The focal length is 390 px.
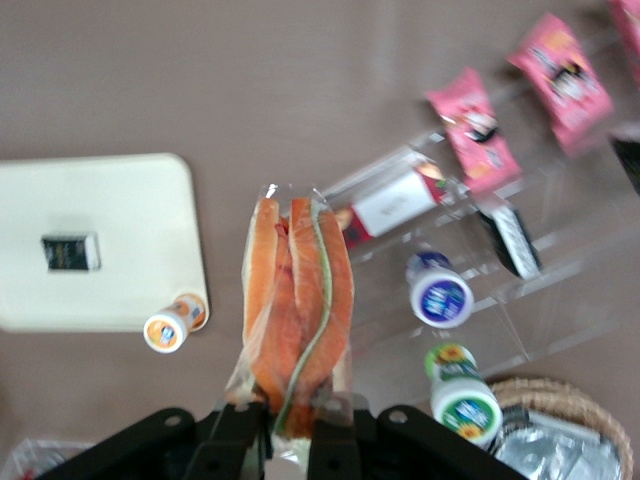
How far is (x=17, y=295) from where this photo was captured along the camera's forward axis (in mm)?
627

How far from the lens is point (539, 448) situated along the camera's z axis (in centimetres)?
52.0

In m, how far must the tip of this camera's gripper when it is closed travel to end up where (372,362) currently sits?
0.444

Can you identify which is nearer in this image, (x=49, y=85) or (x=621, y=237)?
(x=621, y=237)

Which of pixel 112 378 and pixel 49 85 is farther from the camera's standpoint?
pixel 112 378

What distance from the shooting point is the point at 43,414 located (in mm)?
685

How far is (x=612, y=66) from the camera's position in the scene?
44.2cm

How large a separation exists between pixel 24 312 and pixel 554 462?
842 mm

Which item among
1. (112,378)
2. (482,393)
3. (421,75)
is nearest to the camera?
(482,393)

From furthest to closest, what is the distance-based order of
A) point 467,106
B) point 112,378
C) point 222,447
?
point 112,378
point 467,106
point 222,447

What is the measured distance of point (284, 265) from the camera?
0.151 m

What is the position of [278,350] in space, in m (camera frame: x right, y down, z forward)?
(-0.016, 0.037, 0.130)

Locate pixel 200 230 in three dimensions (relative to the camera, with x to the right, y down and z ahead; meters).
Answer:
(-0.180, -0.015, 0.558)

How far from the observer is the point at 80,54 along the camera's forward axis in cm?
51.6

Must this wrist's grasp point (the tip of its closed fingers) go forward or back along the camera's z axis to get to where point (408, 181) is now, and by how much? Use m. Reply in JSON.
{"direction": "forward", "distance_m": 0.240}

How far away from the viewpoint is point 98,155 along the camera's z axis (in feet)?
1.800

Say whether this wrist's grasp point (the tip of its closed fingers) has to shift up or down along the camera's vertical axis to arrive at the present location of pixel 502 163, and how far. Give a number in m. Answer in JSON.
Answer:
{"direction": "up", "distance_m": 0.139}

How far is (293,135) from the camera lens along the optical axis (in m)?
0.508

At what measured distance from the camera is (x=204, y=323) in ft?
1.925

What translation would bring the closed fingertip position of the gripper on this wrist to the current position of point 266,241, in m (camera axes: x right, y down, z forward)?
(-0.014, -0.053, 0.004)

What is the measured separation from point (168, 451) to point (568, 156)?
0.531 metres

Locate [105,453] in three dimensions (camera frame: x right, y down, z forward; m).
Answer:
(-0.051, 0.050, 0.089)

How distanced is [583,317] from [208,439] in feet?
1.883

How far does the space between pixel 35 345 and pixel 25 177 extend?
28.7 cm

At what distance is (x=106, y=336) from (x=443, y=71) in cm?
63.9

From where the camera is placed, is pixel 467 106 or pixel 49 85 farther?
pixel 49 85
